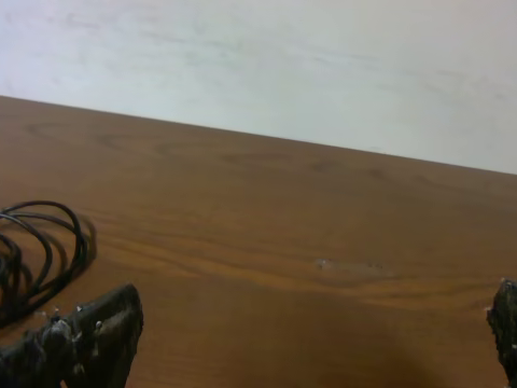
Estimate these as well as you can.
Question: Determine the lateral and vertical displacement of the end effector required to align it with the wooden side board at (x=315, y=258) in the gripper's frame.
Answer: 3 millimetres to the right, then 144 millimetres down.

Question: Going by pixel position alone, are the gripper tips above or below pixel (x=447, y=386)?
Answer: Above.

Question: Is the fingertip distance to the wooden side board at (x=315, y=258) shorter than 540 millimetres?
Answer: Yes.

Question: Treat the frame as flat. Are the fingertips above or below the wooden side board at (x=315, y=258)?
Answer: Below.

